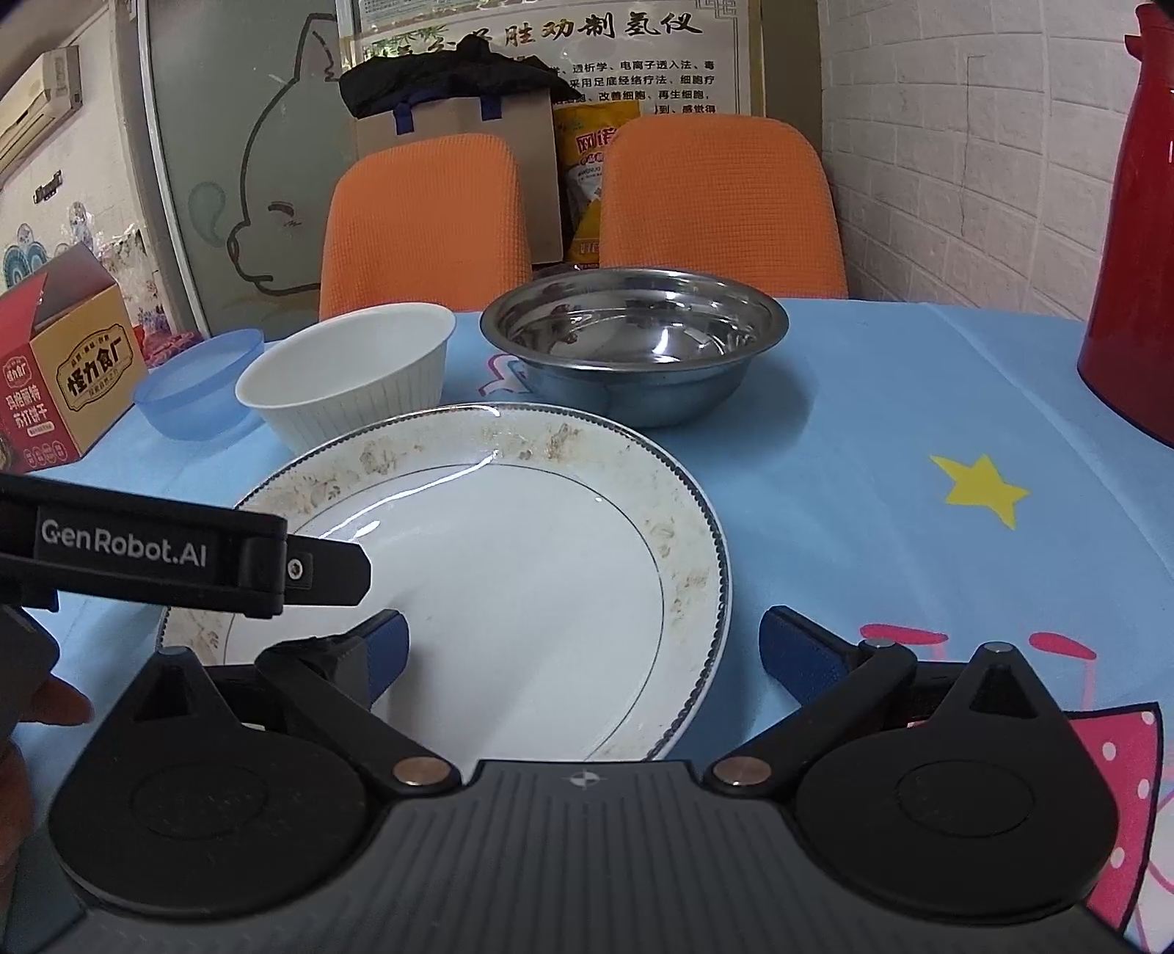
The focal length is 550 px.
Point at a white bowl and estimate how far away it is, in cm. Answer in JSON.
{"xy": [315, 379], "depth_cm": 26.6}
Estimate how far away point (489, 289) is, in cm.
71.4
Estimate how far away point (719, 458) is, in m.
0.214
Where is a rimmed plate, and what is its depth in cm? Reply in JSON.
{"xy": [552, 561], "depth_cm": 17.1}
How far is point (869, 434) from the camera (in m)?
0.220
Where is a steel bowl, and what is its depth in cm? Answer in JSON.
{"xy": [629, 346], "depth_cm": 27.0}
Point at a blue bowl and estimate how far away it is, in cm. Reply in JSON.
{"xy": [185, 398], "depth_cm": 23.8}
